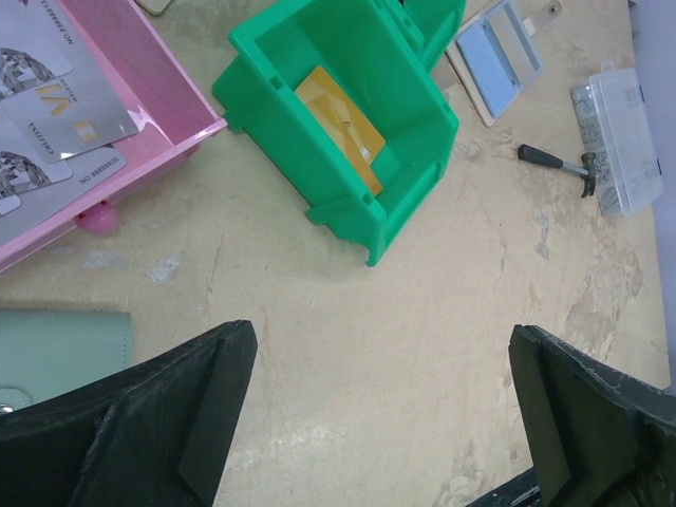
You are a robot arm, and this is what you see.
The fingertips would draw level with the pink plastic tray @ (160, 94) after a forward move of 6.5 inches.
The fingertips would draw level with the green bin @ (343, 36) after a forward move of 11.0 inches.
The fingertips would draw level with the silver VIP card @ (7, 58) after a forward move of 6.4 inches.
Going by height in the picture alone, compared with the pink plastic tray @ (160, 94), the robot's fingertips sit lower.
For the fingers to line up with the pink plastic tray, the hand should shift 5.3 inches left.
